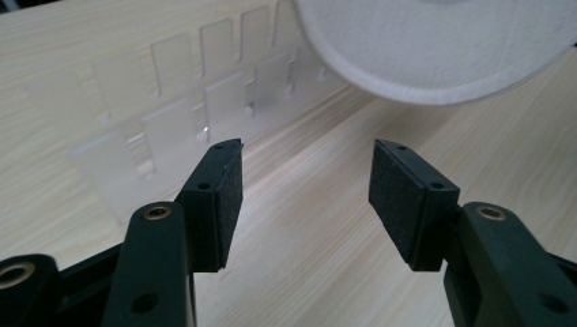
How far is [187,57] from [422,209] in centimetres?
20.7

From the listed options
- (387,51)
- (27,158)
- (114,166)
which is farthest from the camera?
(27,158)

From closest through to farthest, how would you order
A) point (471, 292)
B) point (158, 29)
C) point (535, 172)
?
1. point (471, 292)
2. point (535, 172)
3. point (158, 29)

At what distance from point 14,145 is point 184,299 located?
262mm

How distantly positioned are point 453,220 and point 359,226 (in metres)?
0.13

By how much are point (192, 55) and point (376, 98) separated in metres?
0.17

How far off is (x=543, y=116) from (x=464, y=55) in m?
0.17

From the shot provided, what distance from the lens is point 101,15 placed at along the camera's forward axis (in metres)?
0.35

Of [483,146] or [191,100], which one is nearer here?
[191,100]

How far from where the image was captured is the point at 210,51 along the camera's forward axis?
0.763 feet

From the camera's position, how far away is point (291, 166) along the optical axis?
0.740 feet

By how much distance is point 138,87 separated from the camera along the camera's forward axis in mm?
207

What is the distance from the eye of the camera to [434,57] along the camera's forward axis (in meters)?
0.18

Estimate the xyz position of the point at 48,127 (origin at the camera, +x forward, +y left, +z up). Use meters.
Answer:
(0.235, 0.193, 0.029)

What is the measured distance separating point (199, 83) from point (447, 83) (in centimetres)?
18.2

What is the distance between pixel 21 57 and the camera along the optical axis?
0.955 ft

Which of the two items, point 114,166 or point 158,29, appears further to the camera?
point 158,29

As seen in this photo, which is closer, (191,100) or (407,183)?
(407,183)

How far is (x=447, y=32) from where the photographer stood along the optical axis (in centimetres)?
18.0

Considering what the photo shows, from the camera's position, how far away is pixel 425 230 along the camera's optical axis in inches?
2.84

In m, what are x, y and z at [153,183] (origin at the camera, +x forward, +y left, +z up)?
(0.183, 0.084, -0.012)

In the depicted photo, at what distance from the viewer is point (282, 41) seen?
21.3 cm

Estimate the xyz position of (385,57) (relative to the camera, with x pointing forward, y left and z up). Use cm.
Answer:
(17.9, -5.9, 6.4)
